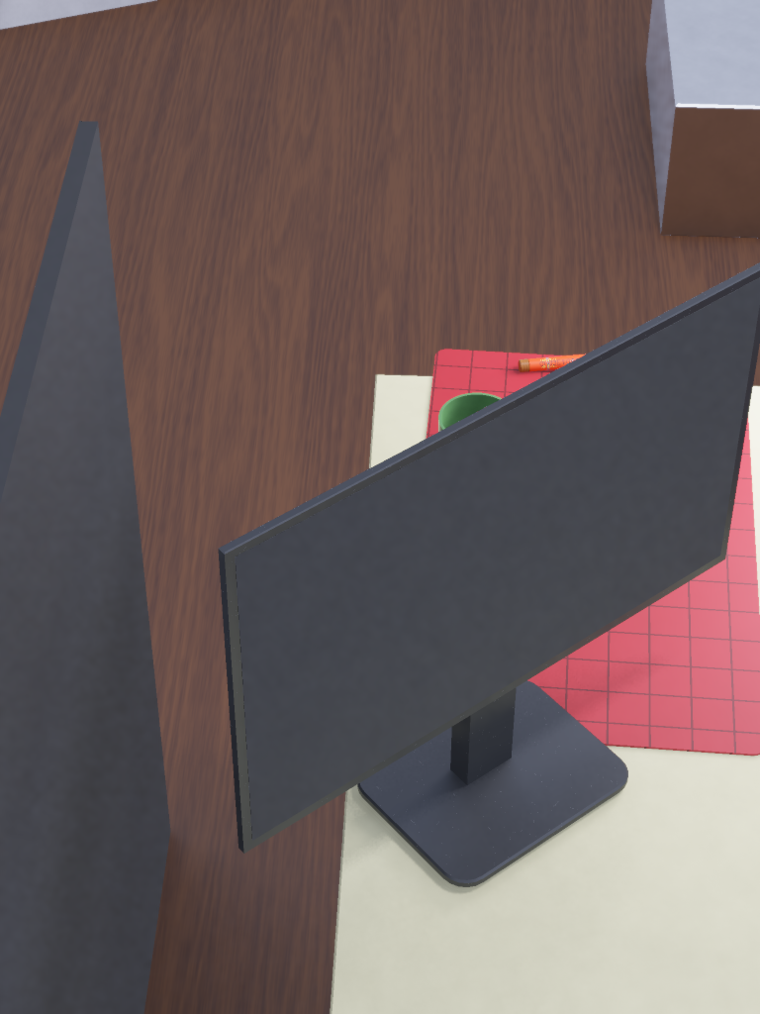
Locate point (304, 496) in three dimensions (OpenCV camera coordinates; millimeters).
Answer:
(-128, -18, 3604)

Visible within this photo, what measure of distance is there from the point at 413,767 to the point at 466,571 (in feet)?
1.02

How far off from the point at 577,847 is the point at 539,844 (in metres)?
0.04

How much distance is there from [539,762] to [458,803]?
3.65 inches

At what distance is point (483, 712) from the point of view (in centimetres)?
194.9

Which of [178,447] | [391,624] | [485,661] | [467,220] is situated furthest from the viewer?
[467,220]

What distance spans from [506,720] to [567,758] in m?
0.09

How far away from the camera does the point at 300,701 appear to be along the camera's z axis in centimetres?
173.0

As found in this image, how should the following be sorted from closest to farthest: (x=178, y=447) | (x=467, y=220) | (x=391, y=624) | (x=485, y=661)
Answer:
(x=391, y=624) < (x=485, y=661) < (x=178, y=447) < (x=467, y=220)

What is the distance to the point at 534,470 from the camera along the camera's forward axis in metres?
1.76

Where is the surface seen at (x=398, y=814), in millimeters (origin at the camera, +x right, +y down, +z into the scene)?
(17, 286, 1979)

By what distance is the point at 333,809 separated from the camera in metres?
3.11

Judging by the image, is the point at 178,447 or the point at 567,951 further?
the point at 178,447

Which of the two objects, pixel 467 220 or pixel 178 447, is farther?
pixel 467 220

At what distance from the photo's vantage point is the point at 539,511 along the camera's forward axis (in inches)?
70.96

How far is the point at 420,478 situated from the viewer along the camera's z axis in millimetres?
1665

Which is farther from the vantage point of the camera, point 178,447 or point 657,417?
point 178,447

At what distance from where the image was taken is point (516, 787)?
2.00 m

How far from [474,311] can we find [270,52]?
100.3 cm

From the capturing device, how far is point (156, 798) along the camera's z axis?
2.92m

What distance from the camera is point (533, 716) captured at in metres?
2.07

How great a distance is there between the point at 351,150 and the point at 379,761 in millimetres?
2684

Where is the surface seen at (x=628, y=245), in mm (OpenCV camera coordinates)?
(483, -508, 4131)
